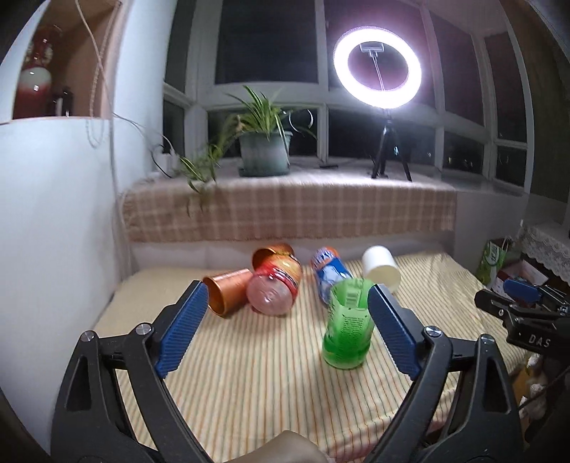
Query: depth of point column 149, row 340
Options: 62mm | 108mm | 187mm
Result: 62mm
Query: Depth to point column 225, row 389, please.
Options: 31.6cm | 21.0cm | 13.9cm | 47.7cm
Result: 21.0cm
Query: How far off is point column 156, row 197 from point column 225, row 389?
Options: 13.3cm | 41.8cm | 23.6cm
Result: 41.8cm
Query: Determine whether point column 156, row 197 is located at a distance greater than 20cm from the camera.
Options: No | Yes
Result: Yes
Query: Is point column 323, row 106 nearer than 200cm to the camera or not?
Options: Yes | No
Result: Yes
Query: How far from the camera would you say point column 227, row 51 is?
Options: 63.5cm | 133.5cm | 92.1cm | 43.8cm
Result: 92.1cm
